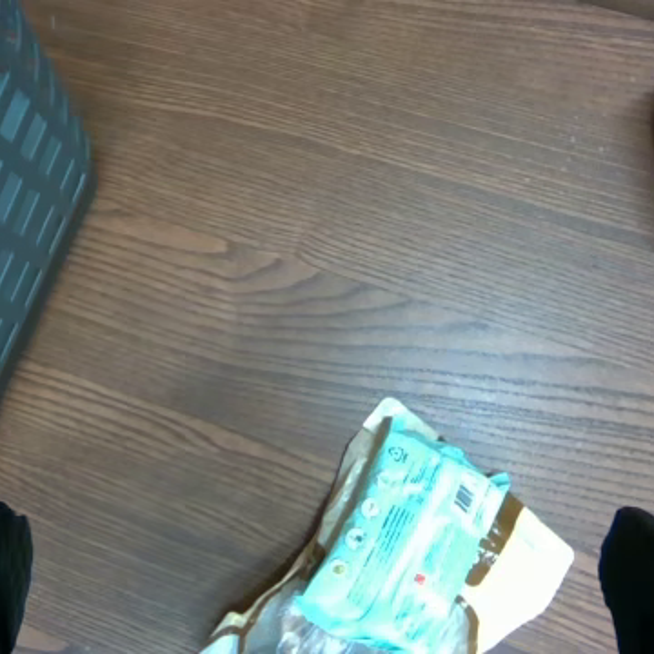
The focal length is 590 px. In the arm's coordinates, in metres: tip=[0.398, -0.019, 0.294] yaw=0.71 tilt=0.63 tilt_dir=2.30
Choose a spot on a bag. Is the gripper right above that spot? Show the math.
Bag: at (420, 564)
Going straight down, the gripper lands at: (309, 459)
Offset right in the image ≈ 0.063 m
Offset up in the image ≈ -0.056 m
Image right, in the arm's axes = (cos(yaw), sin(yaw)) = (cos(0.71), sin(0.71)) = (0.758, 0.652)
Image up, in the arm's axes = (-sin(yaw), cos(yaw)) = (-0.652, 0.758)
Move = offset right × image right + offset up × image up = 0.063 × (0.758, 0.652) + (-0.056) × (-0.652, 0.758) = (0.084, -0.001) m
Goal = tip + move = (0.398, -0.019) + (0.084, -0.001) = (0.482, -0.020) m
Length of the move = √(0.084² + (-0.001)²) = 0.084 m
Lined up (within 0.02 m)? 0.084 ≥ 0.02, so no
